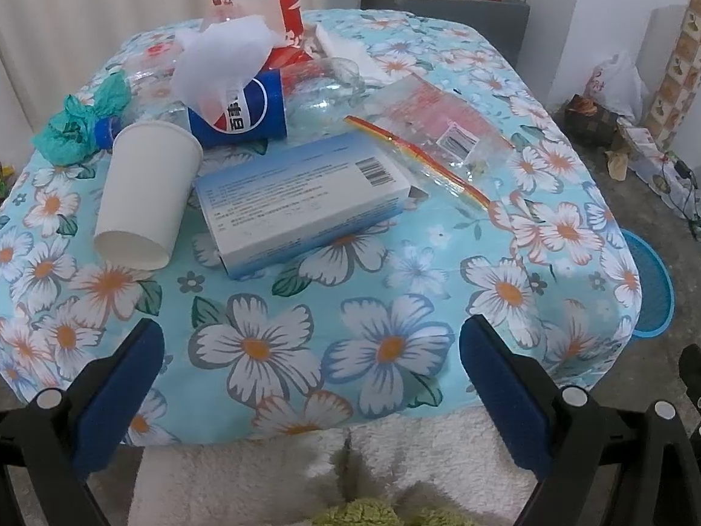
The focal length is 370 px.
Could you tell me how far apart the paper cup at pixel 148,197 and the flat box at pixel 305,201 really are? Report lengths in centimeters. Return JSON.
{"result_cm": 10.0}
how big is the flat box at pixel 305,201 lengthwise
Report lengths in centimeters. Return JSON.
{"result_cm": 13.5}
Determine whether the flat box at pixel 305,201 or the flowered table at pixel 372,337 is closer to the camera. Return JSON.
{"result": "flowered table"}
